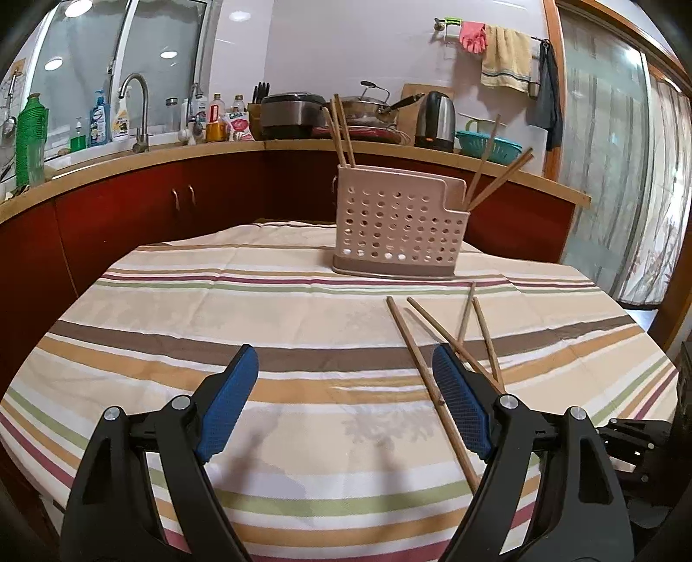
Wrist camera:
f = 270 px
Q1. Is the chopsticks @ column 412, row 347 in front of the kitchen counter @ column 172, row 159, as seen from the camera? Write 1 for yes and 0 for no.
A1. 1

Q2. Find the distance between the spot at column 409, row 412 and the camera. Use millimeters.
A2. Estimated at 186 millimeters.

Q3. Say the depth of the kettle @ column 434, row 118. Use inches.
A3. The kettle @ column 434, row 118 sits about 29.7 inches away.

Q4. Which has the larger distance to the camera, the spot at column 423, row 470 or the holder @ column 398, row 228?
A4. The more distant is the holder @ column 398, row 228.

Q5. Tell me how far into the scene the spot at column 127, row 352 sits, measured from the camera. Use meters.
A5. The camera is 0.198 meters from the spot at column 127, row 352.

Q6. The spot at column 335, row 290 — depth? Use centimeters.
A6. 33.8 centimeters from the camera.

